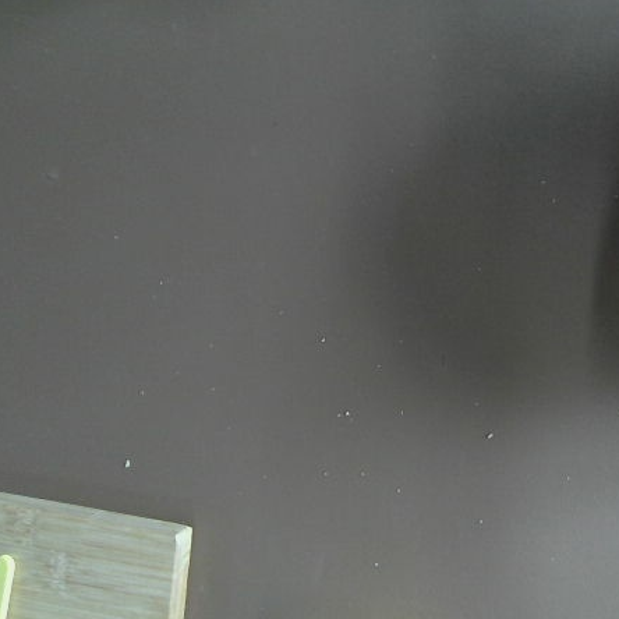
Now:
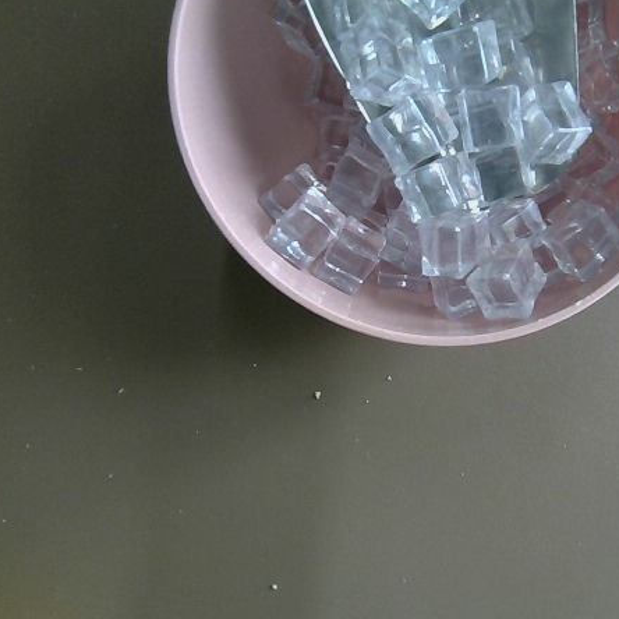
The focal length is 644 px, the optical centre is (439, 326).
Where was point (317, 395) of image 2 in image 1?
out of view
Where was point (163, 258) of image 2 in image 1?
[529, 300]
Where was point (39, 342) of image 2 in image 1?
[408, 387]
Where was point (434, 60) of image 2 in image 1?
out of view
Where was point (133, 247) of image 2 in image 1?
[498, 290]
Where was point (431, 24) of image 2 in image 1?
out of view
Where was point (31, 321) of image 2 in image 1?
[399, 366]
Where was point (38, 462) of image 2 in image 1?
[409, 506]
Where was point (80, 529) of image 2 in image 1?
[451, 574]
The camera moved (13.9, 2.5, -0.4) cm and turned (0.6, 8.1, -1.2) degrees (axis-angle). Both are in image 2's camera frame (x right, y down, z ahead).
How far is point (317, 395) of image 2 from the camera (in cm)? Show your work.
Match in image 1: out of view, so can't triangulate
Depth by eye ~ 32.7 cm
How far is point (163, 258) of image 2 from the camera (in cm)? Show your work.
Match in image 1: (529, 300)
Lens distortion: small
Corrected for the turn = (529, 300) rotated by (-0.6, -8.1, 1.2) degrees = (438, 308)
Parallax in x = 438 - 163 = 275 px
Pixels from centre = 438 - 439 = -1 px
Depth = (focal length * move right - pixels from centre * move ahead) / parallax = (644 * 13.9 - (-1) * (-0.4)) / 275 = (8951.6 - 0.4) / 275 = 8951.2 / 275 = 32.5 cm
